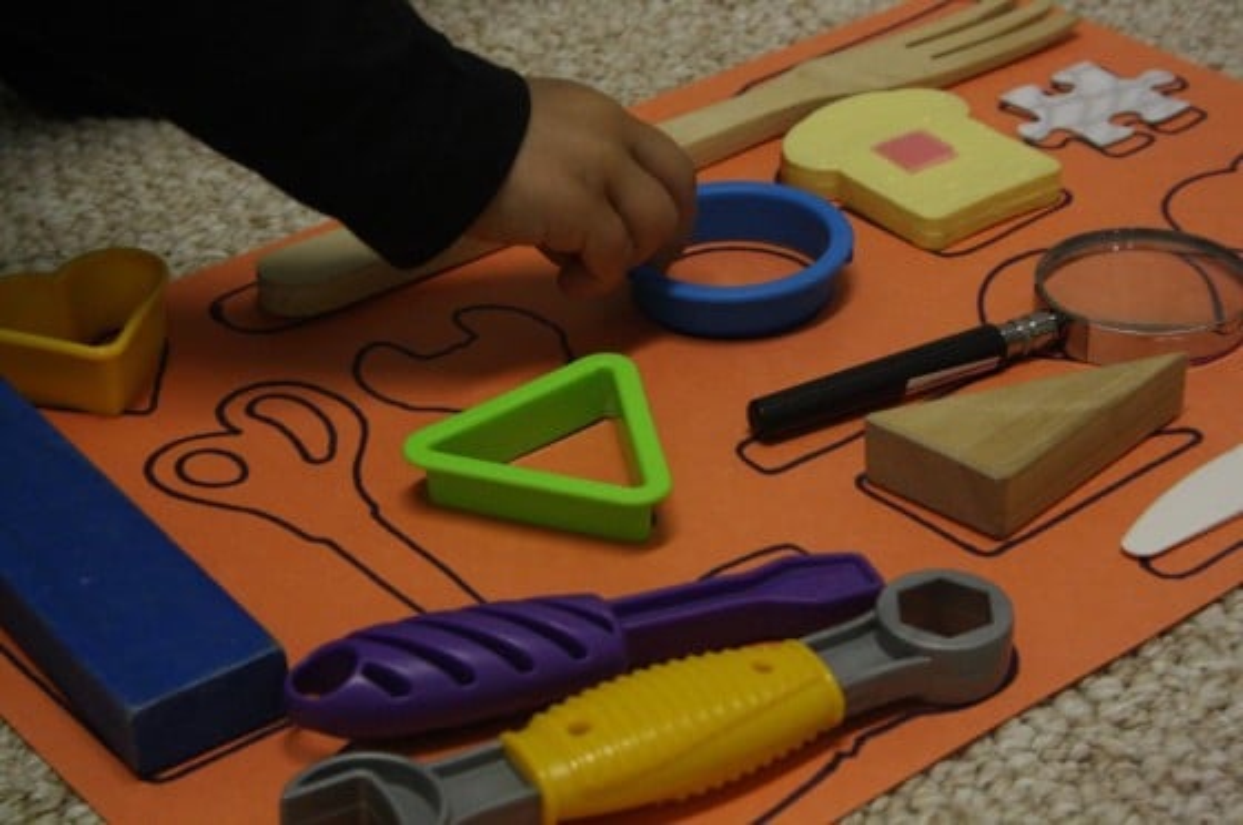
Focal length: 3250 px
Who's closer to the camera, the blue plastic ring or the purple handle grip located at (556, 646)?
The purple handle grip, I think.
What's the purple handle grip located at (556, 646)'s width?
It measures about 26 mm.
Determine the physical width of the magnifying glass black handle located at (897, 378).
Maybe 13 mm.
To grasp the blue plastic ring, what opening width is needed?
Looks like 68 mm.
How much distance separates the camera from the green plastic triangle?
Depth: 958 mm.
